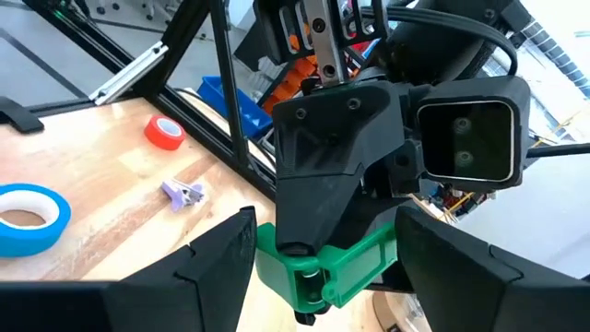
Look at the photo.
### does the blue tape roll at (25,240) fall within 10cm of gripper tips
No

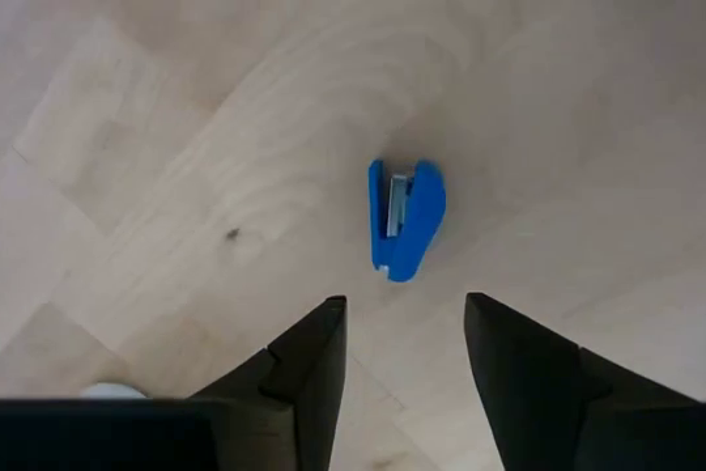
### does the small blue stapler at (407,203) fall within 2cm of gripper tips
No

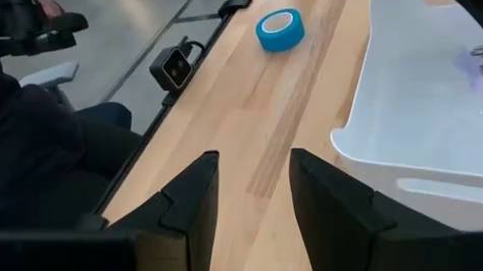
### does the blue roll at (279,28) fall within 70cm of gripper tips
Yes

